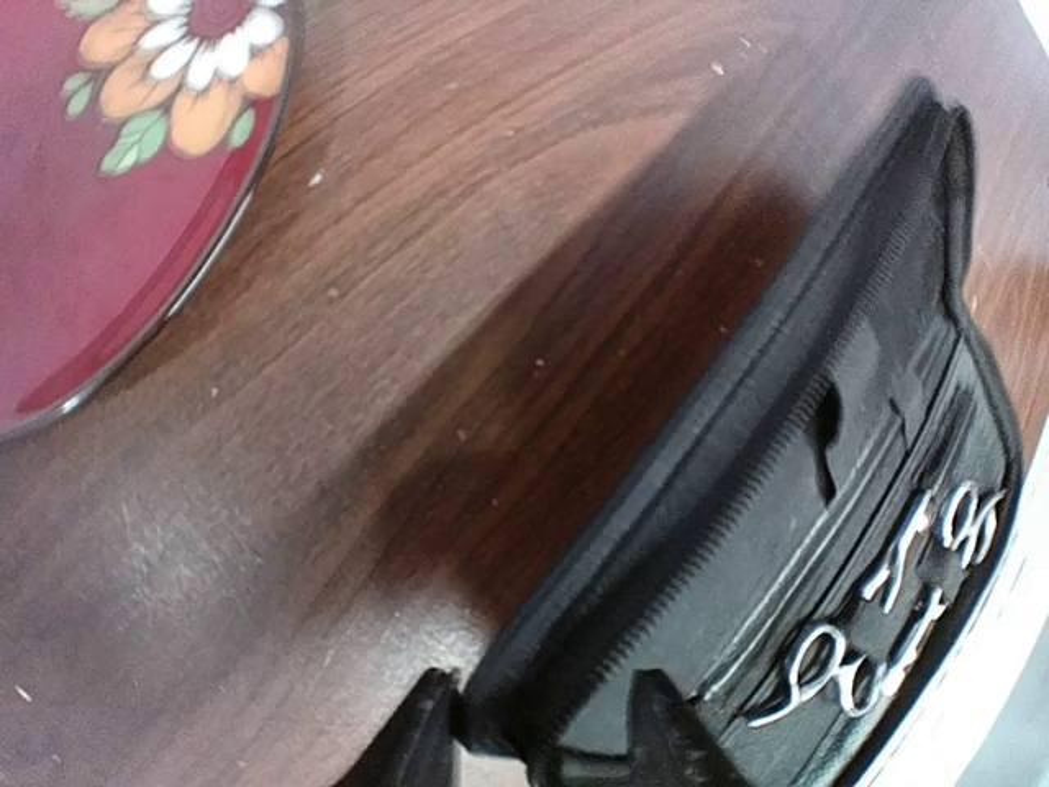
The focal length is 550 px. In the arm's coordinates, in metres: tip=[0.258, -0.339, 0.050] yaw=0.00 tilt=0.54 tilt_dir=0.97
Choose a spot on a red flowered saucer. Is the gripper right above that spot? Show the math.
Red flowered saucer: pixel (143, 105)
Where the gripper would land: (514, 652)
Gap right in the picture ≈ -0.091 m
Gap up in the picture ≈ 0.124 m
Picture right, in the arm's axes = (cos(yaw), sin(yaw)) = (cos(0.00), sin(0.00)) = (1.000, 0.000)
Picture up, in the arm's axes = (-sin(yaw), cos(yaw)) = (0.000, 1.000)
Move = gap right * picture right + gap up * picture up = -0.091 * (1.000, 0.000) + 0.124 * (0.000, 1.000) = (-0.091, 0.124) m
Target = tip + move = (0.258, -0.339) + (-0.091, 0.124) = (0.167, -0.215) m
Distance to move = sqrt((-0.091)^2 + 0.124^2) = 0.154 m
Lined up (within 0.02 m)? 0.154 >= 0.02, so no
